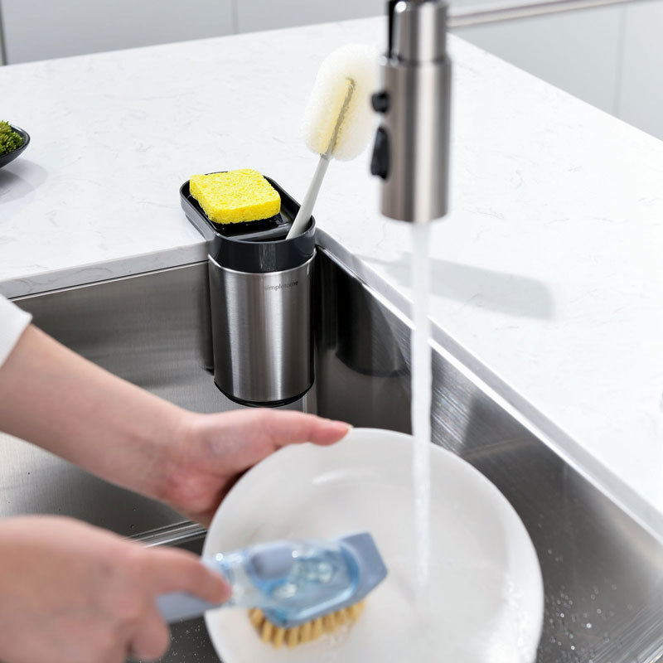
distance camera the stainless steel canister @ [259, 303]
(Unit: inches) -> Around 45.1 inches
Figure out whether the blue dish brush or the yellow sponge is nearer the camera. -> The blue dish brush
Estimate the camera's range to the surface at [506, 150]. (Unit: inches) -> Around 52.9 inches
